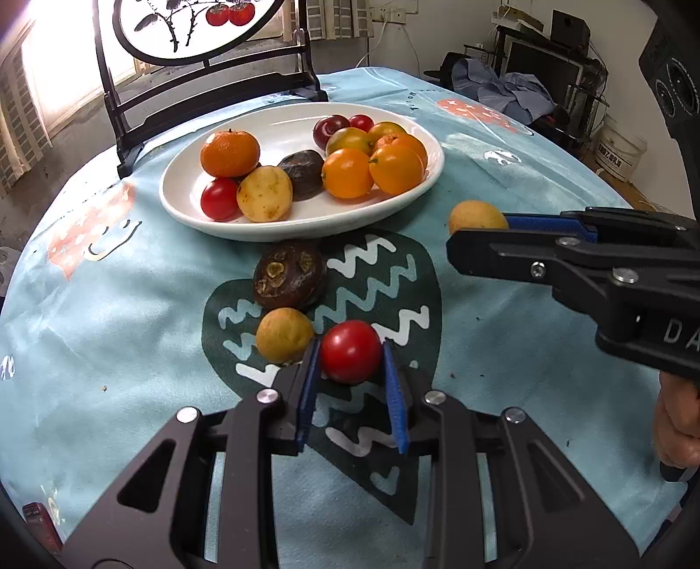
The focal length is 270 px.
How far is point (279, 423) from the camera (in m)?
0.070
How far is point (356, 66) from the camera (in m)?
0.834
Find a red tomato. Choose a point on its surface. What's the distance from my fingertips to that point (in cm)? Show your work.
Where the fingertips would meet: pixel (349, 347), depth ≈ 13.1 cm
Red tomato: pixel (351, 348), depth ≈ 10.8 cm
Ahead = object depth - fingertip depth = 10.8 - 13.1 = -2.3 cm
Right of the fingertips ≈ 0.1 cm
Down from the fingertips ≈ -0.6 cm
Straight-line distance = sqrt(ahead^2 + right^2 + down^2) = sqrt((-2.3)^2 + 0.1^2 + (-0.6)^2) = 2.4 cm
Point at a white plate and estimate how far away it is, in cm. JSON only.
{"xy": [283, 131], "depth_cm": 28.4}
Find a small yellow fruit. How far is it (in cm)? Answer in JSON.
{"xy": [472, 214], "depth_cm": 10.0}
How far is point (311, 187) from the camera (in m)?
0.190
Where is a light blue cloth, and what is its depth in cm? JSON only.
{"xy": [171, 336], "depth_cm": 13.5}
